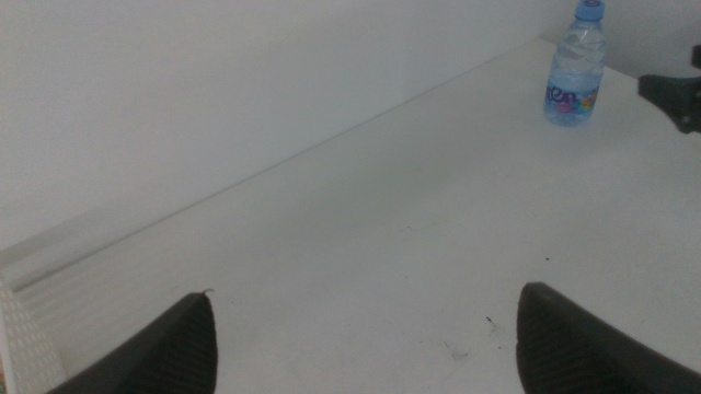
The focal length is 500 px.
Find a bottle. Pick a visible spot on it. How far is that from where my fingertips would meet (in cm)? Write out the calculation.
Where the fingertips would meet: pixel (367, 325), depth ≈ 11.9 cm
Bottle: pixel (575, 66), depth ≈ 62.9 cm
Ahead = object depth - fingertip depth = 62.9 - 11.9 = 51.0 cm
Right of the fingertips ≈ 27.9 cm
Down from the fingertips ≈ -19.6 cm
Total distance = √(ahead² + right² + down²) = √(51.0² + 27.9² + (-19.6)²) = 61.3 cm
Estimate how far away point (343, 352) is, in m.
0.473
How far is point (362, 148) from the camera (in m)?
0.691
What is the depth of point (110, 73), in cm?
51.2
